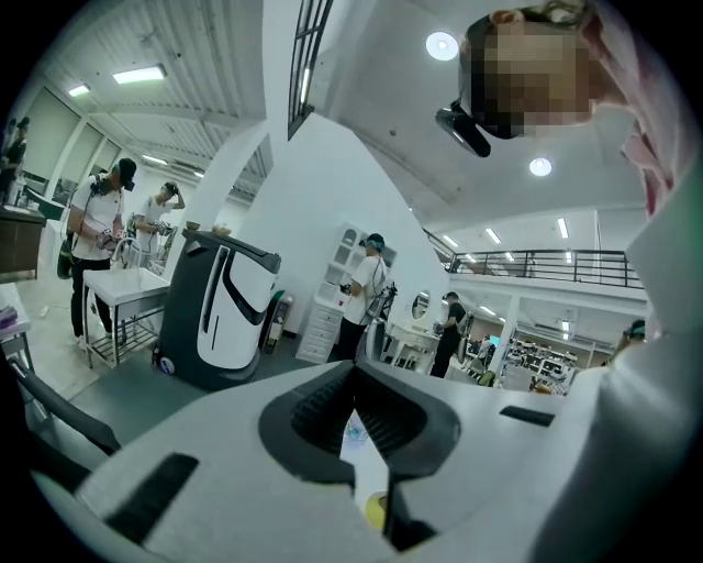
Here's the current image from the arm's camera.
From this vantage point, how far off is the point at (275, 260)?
1111 mm.
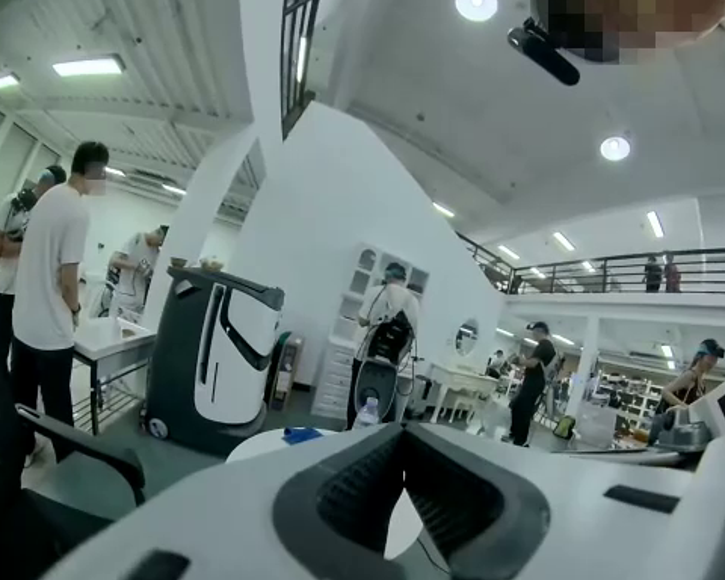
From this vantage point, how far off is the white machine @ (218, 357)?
1121 mm.
